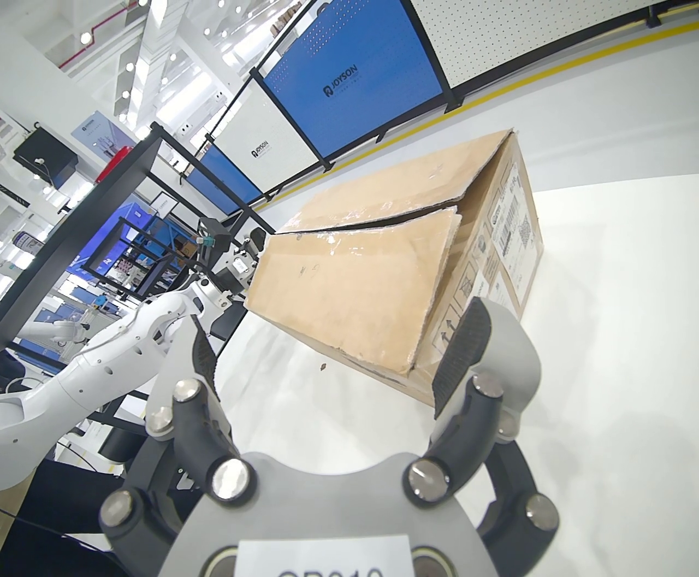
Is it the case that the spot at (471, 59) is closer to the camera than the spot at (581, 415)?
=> No
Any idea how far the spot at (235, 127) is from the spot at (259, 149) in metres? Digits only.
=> 0.34
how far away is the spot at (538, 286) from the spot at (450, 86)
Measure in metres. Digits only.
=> 2.31
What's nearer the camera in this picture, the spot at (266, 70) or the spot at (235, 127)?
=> spot at (266, 70)
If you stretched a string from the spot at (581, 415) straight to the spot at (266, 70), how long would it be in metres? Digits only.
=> 3.16
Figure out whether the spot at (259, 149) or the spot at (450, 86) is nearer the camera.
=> spot at (450, 86)
